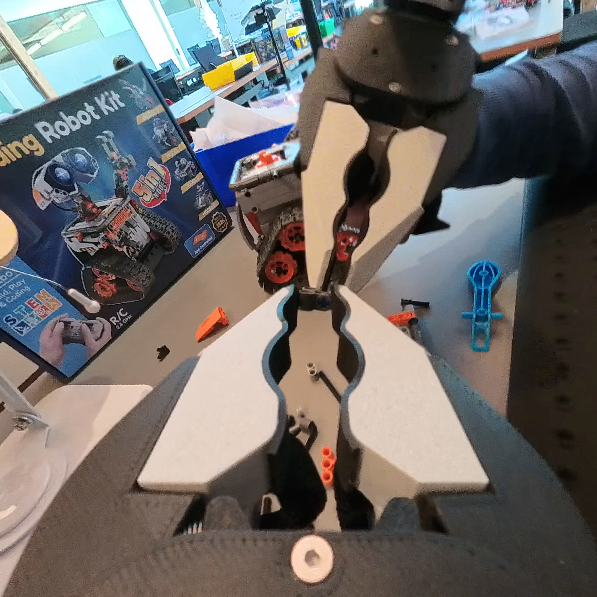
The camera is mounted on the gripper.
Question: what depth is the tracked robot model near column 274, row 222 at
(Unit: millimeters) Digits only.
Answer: 353

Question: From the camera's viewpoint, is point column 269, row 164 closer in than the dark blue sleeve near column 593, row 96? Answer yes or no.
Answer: no

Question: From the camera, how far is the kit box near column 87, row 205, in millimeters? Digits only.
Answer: 400

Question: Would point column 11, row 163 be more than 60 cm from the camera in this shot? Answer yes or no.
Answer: no

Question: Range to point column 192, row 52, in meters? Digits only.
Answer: 3.327

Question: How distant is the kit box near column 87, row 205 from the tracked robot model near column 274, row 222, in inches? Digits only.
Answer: 8.6

